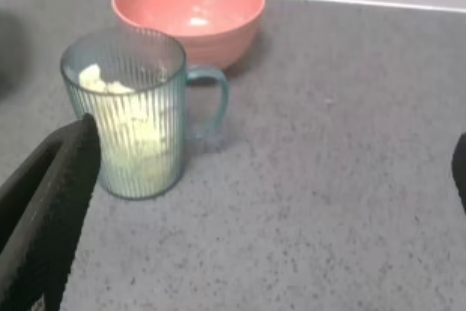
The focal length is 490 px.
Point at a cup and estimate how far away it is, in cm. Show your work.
Location: (127, 75)
Endpoints: (126, 27), (179, 176)
Size in pixels = sqrt((179 - 126)^2 + (176 - 27)^2) = 158 px
Physical size ≈ 12.0 cm
Depth = focal length * physical size / size in pixels = 490 * 12.0 / 158 = 37.2 cm
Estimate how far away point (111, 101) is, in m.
0.307
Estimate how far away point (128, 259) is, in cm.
34.8
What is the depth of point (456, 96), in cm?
49.7
